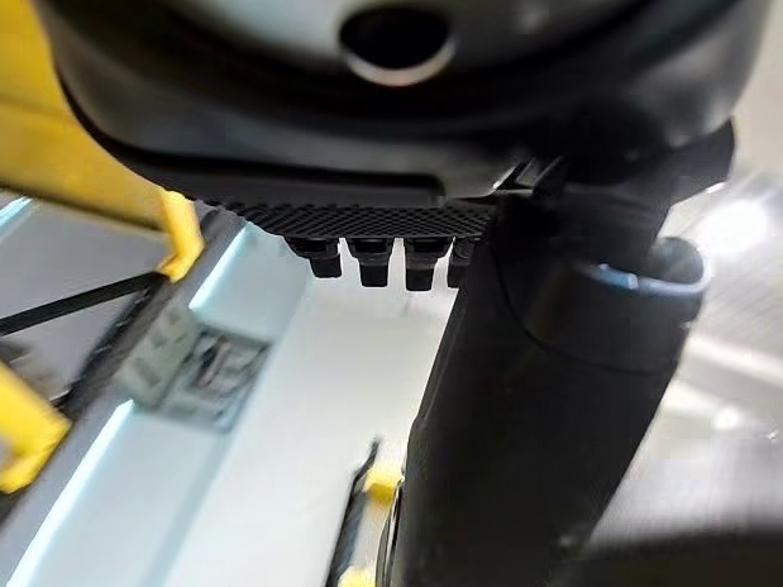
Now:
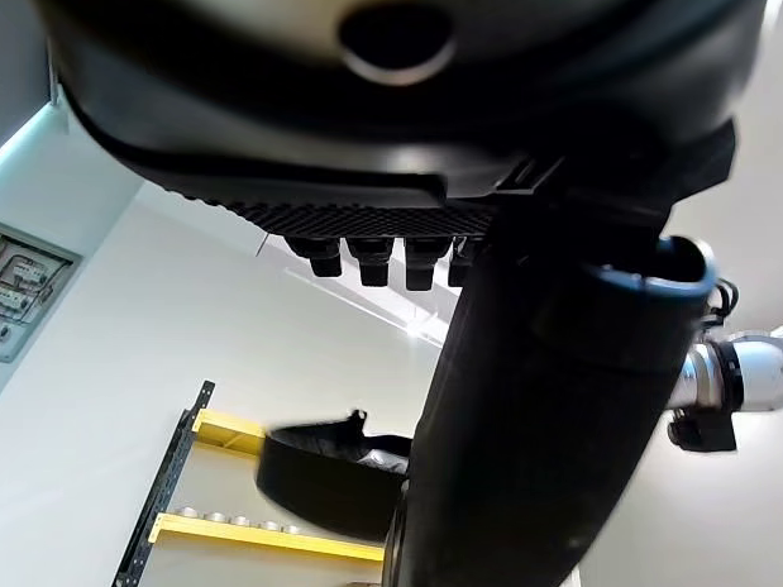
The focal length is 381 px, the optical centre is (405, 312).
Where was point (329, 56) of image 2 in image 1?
on the gripper
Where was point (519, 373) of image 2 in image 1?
on the gripper
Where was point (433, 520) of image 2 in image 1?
on the gripper
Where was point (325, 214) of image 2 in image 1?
on the gripper
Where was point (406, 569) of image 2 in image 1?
on the gripper
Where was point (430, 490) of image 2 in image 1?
on the gripper
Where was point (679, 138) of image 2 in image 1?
on the gripper
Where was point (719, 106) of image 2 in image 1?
on the gripper
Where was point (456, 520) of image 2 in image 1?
on the gripper
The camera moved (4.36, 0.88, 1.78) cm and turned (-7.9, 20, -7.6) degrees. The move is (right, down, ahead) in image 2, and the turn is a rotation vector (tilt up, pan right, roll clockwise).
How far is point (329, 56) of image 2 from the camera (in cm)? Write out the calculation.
Match in image 1: it moves with the camera, so can't triangulate
Estimated depth ≈ 4.5 cm
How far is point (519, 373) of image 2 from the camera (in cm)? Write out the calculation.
Match in image 1: it moves with the camera, so can't triangulate
Estimated depth ≈ 6.6 cm
